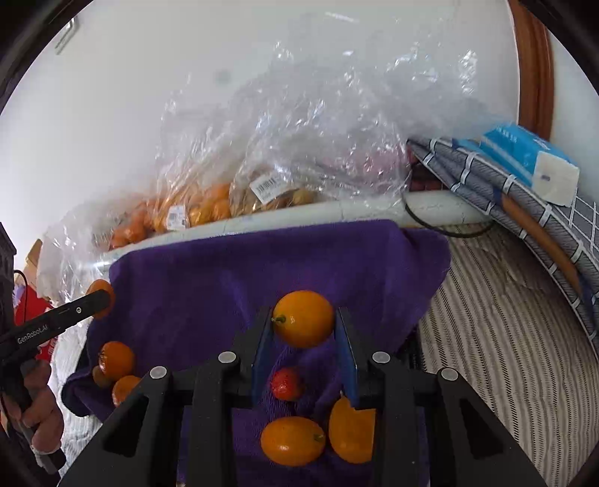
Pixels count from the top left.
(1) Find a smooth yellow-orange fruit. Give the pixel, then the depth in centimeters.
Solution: (303,318), 10.5 centimetres
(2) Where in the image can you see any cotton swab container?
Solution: Not in this picture.
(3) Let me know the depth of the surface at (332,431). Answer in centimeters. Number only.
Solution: 9.0
